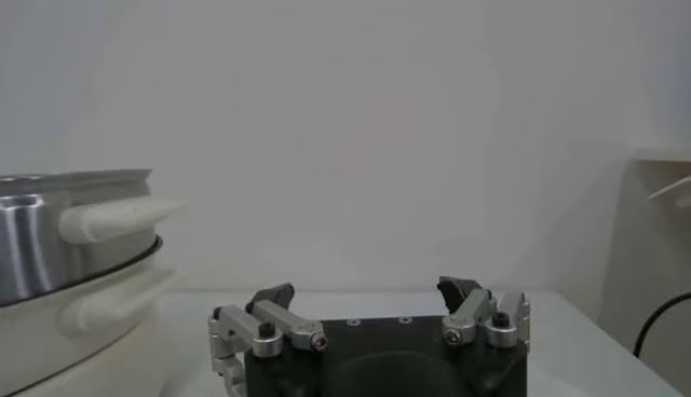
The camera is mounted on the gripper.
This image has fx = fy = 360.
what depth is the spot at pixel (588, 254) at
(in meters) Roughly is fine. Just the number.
0.58

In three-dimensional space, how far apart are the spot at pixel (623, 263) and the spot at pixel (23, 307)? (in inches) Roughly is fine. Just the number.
29

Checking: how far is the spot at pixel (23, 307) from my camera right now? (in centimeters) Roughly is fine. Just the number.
21

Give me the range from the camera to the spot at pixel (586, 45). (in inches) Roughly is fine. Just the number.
21

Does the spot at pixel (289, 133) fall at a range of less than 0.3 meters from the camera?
no

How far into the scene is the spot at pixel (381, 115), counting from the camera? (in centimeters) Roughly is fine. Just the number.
56

